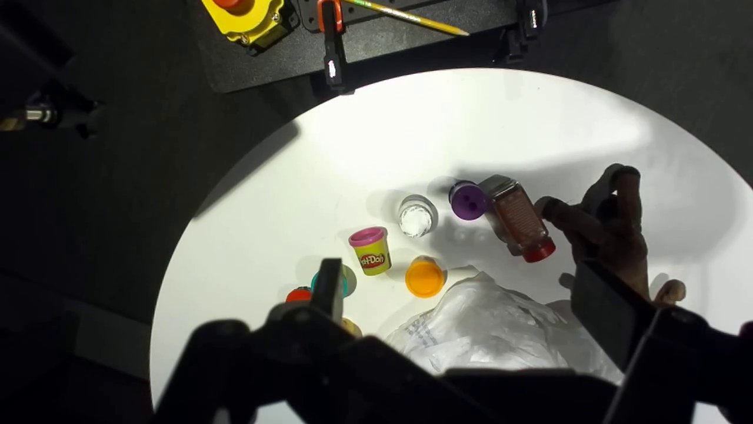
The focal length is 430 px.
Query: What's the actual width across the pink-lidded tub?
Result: 4.6 centimeters
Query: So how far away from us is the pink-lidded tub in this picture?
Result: Roughly 58.6 centimeters from the viewpoint.
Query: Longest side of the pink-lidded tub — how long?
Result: Roughly 6.7 centimeters.
